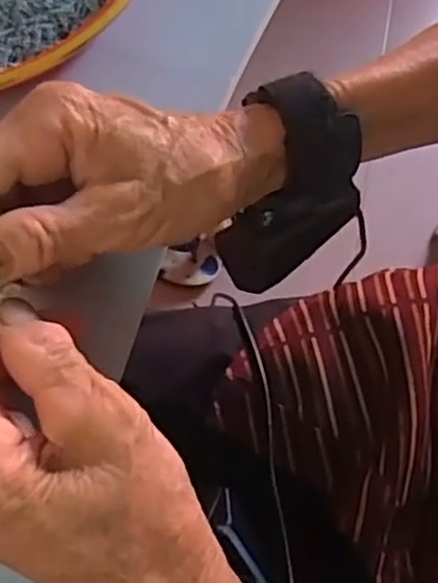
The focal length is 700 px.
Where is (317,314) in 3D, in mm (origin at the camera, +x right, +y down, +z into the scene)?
(59, 14, 437)

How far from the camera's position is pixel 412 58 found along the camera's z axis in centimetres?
28.6

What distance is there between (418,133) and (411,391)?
15.8 cm

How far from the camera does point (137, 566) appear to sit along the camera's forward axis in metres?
0.204

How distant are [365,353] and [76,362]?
23.6 centimetres

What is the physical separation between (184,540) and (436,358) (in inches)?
9.39

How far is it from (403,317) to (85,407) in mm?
252

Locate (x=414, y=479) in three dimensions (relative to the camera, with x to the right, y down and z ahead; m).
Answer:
(0.101, 0.098, 0.386)

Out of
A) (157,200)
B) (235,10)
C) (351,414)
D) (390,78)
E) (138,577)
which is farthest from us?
(235,10)

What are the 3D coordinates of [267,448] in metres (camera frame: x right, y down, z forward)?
(0.026, 0.089, 0.414)

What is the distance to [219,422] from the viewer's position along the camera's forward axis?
1.360ft

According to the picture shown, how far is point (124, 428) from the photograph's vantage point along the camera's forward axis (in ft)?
0.687

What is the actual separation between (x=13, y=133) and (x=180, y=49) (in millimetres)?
437

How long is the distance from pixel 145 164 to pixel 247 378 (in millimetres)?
202

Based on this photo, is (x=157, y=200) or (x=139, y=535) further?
(x=157, y=200)

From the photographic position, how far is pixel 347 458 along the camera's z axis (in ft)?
1.333

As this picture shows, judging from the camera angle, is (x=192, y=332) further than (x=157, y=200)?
Yes

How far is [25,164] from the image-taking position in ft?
0.769

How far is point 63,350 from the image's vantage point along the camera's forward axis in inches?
8.57

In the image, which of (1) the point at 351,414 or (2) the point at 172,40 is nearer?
(1) the point at 351,414

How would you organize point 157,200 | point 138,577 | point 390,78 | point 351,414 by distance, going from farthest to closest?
point 351,414
point 390,78
point 157,200
point 138,577

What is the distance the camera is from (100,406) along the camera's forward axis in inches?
8.25

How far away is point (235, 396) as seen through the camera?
414mm
